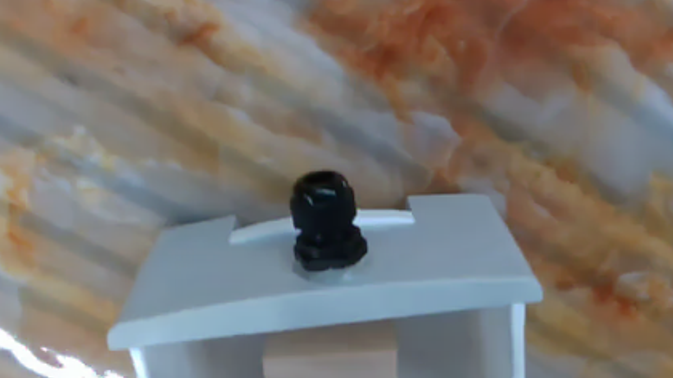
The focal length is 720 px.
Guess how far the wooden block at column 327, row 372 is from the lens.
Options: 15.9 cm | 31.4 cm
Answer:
31.4 cm
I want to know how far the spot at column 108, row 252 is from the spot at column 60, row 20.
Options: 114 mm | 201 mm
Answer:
114 mm
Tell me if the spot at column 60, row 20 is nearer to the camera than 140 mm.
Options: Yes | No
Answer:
No
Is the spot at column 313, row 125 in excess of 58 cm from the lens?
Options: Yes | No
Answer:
No
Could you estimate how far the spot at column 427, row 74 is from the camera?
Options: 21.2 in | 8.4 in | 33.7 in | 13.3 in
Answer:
13.3 in
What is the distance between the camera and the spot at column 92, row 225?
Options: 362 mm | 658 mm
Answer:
362 mm
